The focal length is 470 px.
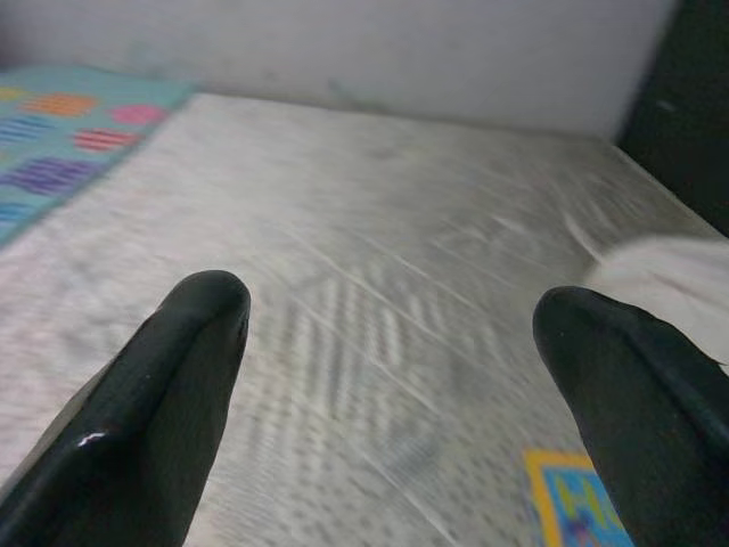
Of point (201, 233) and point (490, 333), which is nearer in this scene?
point (490, 333)

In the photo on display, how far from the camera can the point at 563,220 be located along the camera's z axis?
95.5 cm

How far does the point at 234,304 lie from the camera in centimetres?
8.9

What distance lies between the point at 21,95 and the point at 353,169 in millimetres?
835

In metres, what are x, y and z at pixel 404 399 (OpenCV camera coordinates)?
(0.040, 0.147, 0.535)

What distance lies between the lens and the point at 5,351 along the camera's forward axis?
0.526m

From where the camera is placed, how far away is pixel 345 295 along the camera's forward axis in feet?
2.207

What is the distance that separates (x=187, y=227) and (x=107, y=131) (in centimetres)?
44.7

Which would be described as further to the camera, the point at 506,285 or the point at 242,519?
the point at 506,285

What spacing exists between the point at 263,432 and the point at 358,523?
0.132m

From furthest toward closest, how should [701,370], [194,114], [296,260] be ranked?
[194,114], [296,260], [701,370]

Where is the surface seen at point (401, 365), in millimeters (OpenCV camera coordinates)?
(38, 117, 577)

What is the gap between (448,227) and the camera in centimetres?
87.2

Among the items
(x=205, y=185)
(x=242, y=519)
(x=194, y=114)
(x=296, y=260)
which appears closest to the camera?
(x=242, y=519)

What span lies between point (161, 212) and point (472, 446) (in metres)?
0.628

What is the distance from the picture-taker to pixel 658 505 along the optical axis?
69 millimetres

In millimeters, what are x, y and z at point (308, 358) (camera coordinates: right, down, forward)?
(-76, 106, 568)

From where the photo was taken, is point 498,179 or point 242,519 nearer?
point 242,519

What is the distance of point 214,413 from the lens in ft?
0.271

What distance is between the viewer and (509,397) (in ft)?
1.825

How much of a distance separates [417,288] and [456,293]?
0.198ft

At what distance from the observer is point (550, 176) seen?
113.6 cm

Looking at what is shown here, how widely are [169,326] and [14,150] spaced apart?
108.7 centimetres
